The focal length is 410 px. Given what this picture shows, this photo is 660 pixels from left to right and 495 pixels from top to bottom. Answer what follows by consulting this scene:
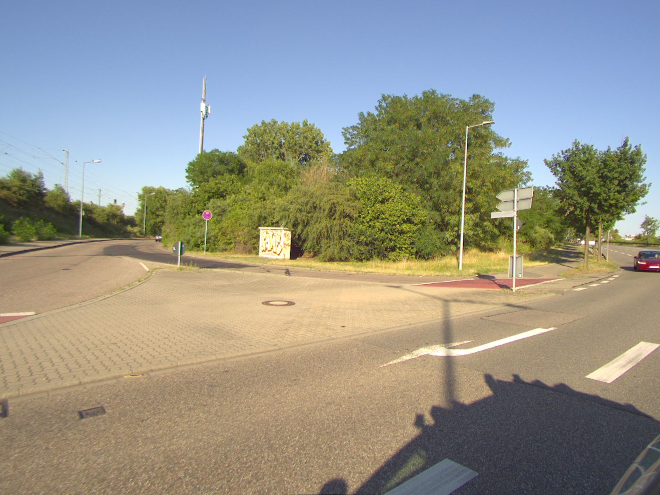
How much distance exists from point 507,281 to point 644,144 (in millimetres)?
14448

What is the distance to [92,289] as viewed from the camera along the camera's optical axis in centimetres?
1042

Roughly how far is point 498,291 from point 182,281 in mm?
9982

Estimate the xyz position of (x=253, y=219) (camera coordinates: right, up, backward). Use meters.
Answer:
(-5.56, 1.98, -29.71)

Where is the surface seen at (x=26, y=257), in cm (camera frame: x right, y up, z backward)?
(-1291, -41, -1749)

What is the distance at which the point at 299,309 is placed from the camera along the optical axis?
8.68m

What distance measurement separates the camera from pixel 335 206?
26179 millimetres

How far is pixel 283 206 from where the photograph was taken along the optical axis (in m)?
26.6

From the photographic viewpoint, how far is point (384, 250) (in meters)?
25.9

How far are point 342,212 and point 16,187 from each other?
39.1 m

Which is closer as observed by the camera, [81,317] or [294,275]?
[81,317]

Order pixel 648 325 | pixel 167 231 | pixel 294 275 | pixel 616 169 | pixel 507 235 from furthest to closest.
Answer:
pixel 507 235 > pixel 167 231 > pixel 616 169 > pixel 294 275 > pixel 648 325

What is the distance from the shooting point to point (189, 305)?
28.6ft

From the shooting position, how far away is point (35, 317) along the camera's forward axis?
7.04 meters

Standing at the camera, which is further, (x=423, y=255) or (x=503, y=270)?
(x=423, y=255)

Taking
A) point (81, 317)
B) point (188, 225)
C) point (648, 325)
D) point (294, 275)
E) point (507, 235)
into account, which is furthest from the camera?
point (507, 235)

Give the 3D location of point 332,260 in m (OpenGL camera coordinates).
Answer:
(0.18, -0.80, -25.55)

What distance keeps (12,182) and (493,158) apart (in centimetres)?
4996

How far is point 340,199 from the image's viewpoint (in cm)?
2561

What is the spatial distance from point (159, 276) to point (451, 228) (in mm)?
23869

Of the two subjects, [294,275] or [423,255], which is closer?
[294,275]

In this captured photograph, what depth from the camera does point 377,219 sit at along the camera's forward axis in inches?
1024

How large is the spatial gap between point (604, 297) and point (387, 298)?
281 inches
